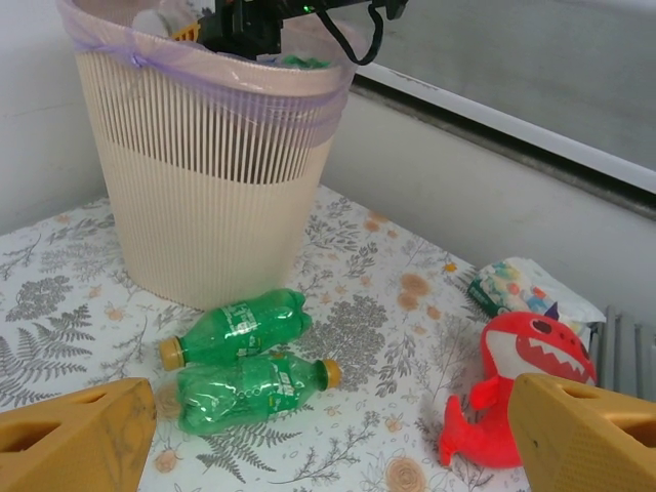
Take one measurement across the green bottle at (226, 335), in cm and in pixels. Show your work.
Physical span ~ 15.1 cm
Edges: (160, 356), (302, 311)
Span in the image = sqrt((302 - 160)**2 + (356 - 311)**2) = 149 px
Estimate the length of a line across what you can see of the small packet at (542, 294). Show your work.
Physical span ~ 16.4 cm
Edges: (473, 279), (593, 306)
Span in the image = sqrt((593 - 473)**2 + (306 - 279)**2) = 123 px
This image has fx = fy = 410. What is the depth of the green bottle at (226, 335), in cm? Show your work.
Distance from the camera = focal length * physical span / span in the image = 410 * 15.1 / 149 = 41.6 cm
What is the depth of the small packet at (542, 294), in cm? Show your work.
Distance from the camera = focal length * physical span / span in the image = 410 * 16.4 / 123 = 54.7 cm
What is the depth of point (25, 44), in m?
0.48
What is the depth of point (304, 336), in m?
0.49
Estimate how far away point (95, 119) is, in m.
0.35
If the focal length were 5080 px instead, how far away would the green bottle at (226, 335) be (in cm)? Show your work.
Distance from the camera = focal length * physical span / span in the image = 5080 * 15.1 / 149 = 514.8 cm
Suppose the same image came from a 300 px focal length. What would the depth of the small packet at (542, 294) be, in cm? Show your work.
Distance from the camera = focal length * physical span / span in the image = 300 * 16.4 / 123 = 40.0 cm
